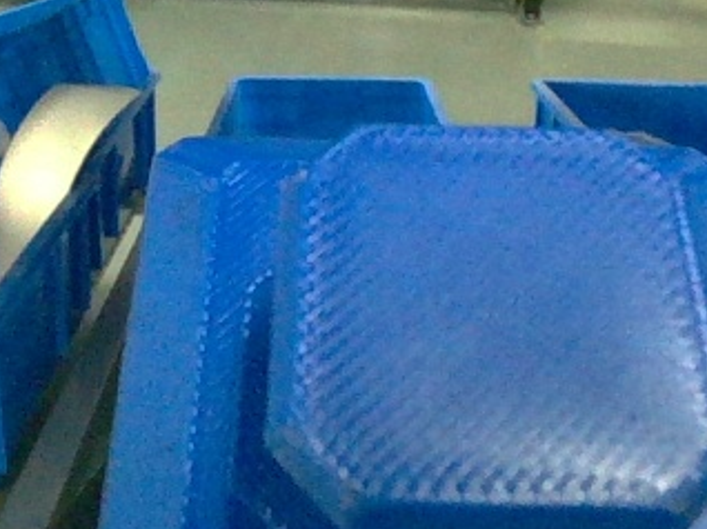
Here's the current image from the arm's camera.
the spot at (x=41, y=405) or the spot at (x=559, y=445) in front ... spot at (x=559, y=445)
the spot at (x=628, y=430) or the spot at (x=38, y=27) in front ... spot at (x=628, y=430)
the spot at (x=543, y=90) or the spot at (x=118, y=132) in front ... spot at (x=118, y=132)
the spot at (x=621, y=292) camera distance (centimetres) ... 6.6
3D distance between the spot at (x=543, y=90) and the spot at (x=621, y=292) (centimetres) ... 136.6
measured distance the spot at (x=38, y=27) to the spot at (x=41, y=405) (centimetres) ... 43.5
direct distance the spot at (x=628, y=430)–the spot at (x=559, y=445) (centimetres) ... 0.5
